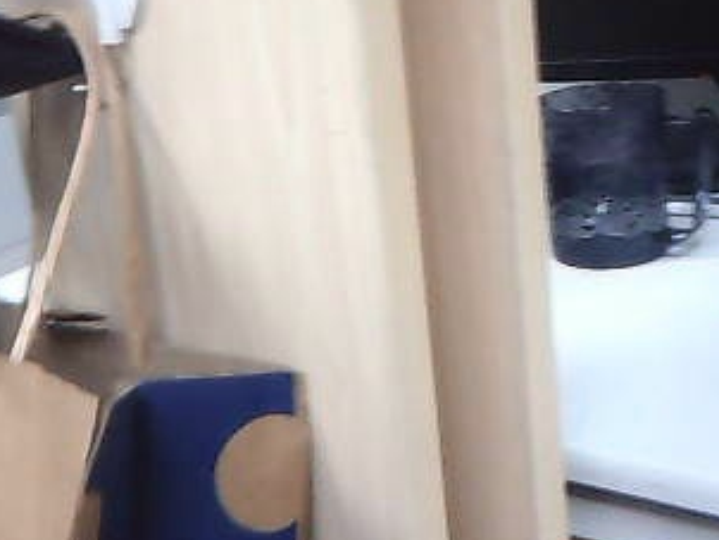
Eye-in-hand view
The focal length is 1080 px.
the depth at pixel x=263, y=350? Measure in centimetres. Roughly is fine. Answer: 34 centimetres
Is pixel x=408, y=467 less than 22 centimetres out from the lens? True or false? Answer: False
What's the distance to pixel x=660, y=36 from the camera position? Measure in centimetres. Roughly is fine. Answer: 72 centimetres
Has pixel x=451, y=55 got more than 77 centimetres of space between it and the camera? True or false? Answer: False
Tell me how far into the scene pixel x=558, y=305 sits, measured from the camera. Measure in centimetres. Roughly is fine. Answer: 58 centimetres
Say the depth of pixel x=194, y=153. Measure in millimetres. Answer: 342 millimetres
